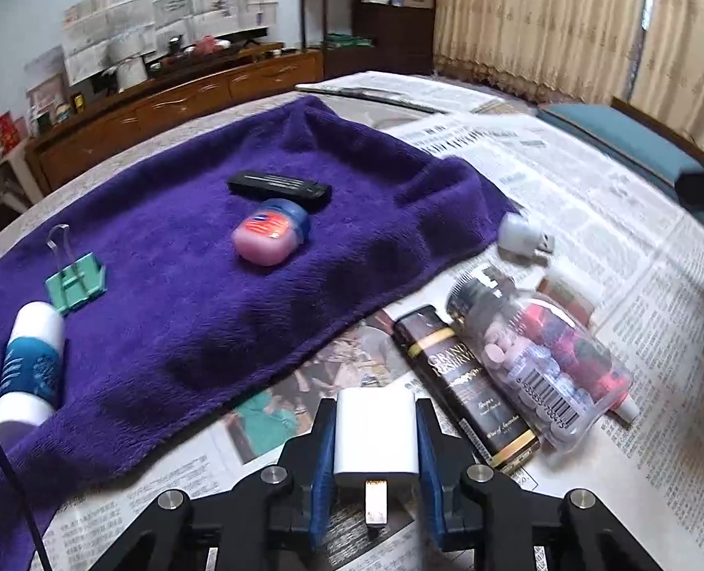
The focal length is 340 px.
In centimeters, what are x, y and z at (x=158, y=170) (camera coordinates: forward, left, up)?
(24.5, 16.2, 10.0)

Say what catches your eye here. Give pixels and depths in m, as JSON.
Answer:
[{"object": "purple towel", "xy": [185, 281], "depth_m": 0.179}, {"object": "newspaper", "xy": [632, 247], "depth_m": 0.205}, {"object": "dark box", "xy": [464, 387], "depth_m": 0.124}, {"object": "white charger", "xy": [375, 437], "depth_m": 0.093}]

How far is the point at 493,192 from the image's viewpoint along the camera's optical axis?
0.702 feet

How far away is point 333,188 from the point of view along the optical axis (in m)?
0.24

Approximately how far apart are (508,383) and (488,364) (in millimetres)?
11

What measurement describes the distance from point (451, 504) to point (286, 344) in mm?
93

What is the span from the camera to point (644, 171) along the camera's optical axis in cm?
54.5

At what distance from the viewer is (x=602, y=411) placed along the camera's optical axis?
0.319ft

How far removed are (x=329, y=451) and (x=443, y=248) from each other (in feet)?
0.41

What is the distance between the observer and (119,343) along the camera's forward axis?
15.1 centimetres

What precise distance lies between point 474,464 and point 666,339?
0.18 metres

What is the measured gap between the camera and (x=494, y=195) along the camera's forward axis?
213mm

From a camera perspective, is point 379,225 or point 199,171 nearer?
point 379,225

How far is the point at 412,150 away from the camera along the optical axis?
215mm

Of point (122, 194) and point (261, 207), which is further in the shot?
point (122, 194)

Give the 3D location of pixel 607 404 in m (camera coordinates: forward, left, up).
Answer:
(0.097, -0.096, -0.043)

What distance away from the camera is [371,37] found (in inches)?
81.78

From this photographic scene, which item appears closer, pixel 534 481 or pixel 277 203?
pixel 534 481
